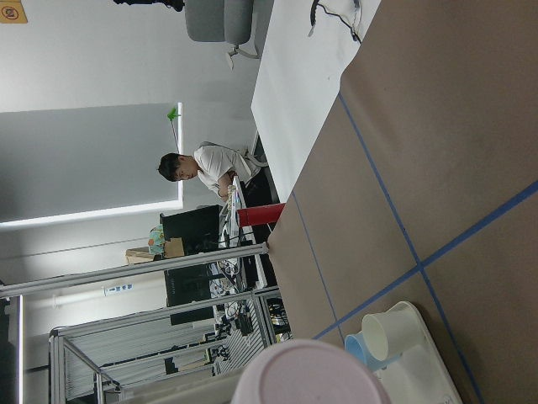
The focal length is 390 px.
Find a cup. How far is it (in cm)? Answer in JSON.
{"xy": [391, 332], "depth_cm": 62.5}
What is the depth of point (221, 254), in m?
1.40
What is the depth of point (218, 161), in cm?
263.9
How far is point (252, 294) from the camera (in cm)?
199.2
